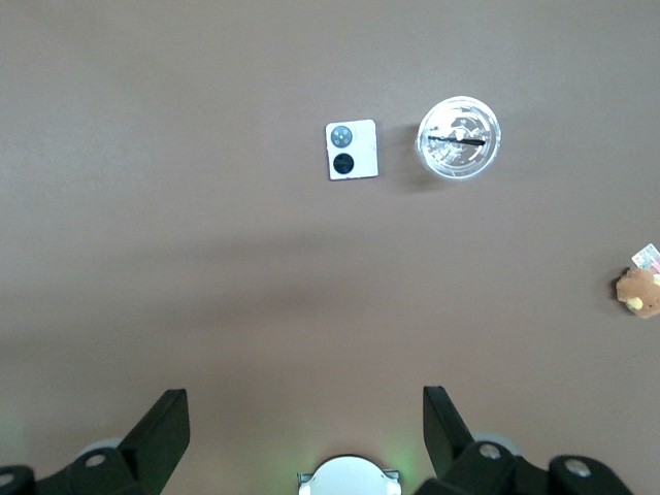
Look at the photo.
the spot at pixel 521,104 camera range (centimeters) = 59.3
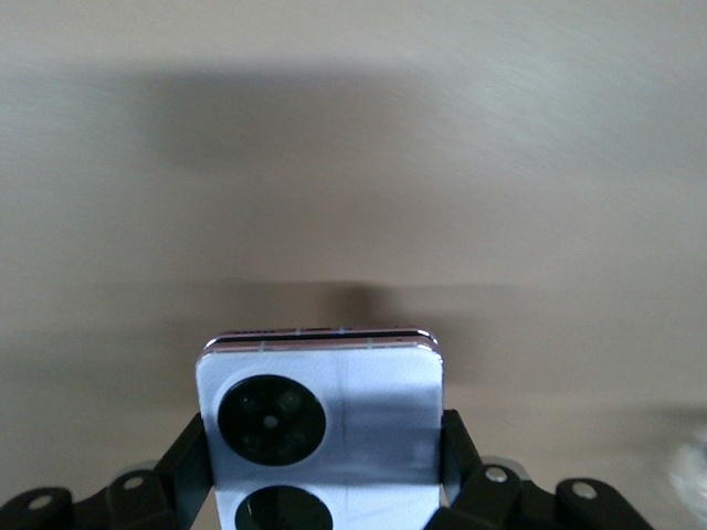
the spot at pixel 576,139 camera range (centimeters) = 15.4
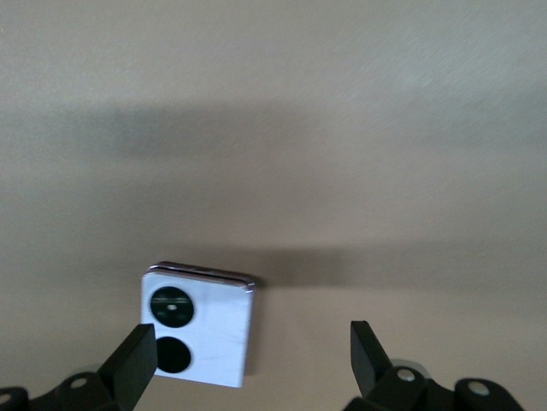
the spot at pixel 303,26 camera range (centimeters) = 18.2
